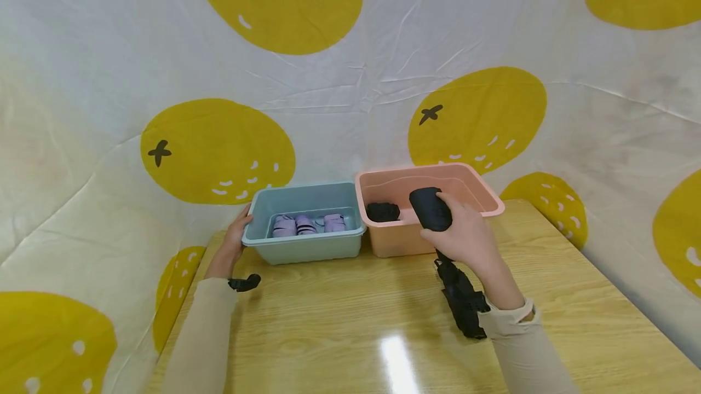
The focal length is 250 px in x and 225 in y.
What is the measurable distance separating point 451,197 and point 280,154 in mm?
431

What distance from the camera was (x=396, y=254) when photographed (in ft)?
2.19

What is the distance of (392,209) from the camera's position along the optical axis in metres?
0.73

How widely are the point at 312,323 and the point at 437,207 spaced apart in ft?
1.28

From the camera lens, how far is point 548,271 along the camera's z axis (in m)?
0.61

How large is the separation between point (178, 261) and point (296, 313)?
1.031 feet

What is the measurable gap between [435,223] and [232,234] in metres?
0.43

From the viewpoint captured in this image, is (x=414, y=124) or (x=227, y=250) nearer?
(x=227, y=250)

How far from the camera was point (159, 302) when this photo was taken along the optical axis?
52.2 cm

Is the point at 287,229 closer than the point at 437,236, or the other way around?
the point at 437,236

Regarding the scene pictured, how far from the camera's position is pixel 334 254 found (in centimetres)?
64.9

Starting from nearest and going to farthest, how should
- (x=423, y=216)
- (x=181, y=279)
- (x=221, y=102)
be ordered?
(x=423, y=216) < (x=221, y=102) < (x=181, y=279)

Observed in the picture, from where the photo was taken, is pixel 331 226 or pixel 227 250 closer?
pixel 227 250

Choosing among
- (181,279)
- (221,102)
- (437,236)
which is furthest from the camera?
(181,279)

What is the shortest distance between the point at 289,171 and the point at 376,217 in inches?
12.06

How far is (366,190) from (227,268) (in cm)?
41.6

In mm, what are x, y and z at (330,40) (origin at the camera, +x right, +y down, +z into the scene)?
(-38, -317, 465)

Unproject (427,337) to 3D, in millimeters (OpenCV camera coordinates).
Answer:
(157, 326, 525)

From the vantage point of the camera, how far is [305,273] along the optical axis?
2.142ft

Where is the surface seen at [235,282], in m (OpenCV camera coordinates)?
(-0.236, 0.197, 0.517)

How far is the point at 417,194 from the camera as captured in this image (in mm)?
481

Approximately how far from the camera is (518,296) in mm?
343

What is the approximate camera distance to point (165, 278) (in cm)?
55.6
